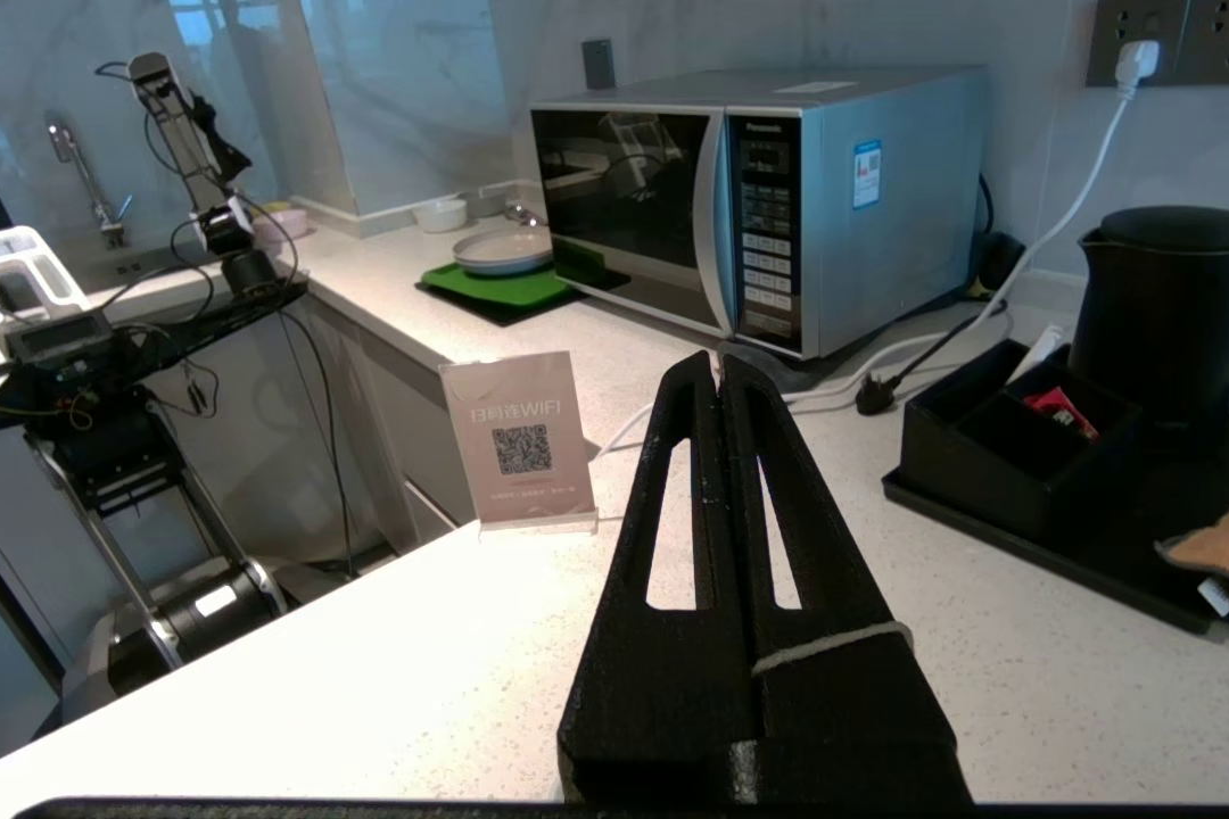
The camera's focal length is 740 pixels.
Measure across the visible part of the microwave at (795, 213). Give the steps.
Actual size ≈ 56.2 cm
Edge pixels: (546, 218), (975, 211)
Size in pixels = √((975 − 546)² + (218 − 211)²) = 429 px
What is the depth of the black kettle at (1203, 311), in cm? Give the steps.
Actual size ≈ 19.3 cm
Edge pixels: (1190, 447), (1213, 210)
Size in pixels = √((1213 − 1190)² + (447 − 210)²) = 238 px
Distance from the camera = focal length × actual size ÷ size in pixels = 740 × 19.3 ÷ 238 = 60.0 cm
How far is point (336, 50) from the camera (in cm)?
142.4
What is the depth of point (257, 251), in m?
1.35
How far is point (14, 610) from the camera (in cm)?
144.9
